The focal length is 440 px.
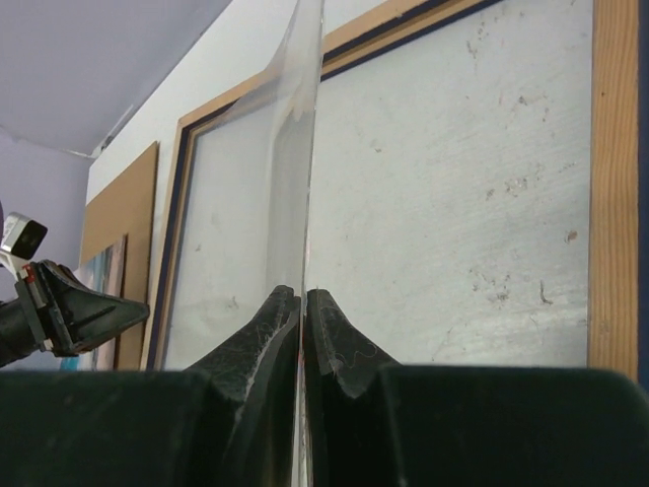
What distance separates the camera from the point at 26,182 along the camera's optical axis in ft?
2.571

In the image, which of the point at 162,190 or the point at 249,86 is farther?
the point at 162,190

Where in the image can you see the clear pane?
(288, 152)

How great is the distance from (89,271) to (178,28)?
1.321 feet

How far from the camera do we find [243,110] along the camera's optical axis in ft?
1.399

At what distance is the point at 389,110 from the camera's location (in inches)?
11.33

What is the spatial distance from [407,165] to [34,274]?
387 millimetres

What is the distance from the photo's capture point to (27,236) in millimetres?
450

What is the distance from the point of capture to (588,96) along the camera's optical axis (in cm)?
20.0

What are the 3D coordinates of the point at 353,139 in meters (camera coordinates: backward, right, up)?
(-0.308, 0.020, 0.072)

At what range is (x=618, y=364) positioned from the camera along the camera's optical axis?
0.170 m

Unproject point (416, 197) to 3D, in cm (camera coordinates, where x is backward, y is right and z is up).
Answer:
(-26.0, 5.4, 2.7)

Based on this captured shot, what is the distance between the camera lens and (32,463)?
0.096 ft

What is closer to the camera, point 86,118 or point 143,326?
point 143,326

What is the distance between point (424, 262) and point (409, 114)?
3.72 inches

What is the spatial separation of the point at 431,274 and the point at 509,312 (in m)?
0.047

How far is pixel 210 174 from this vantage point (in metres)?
0.458

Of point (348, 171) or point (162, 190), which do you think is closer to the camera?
point (348, 171)
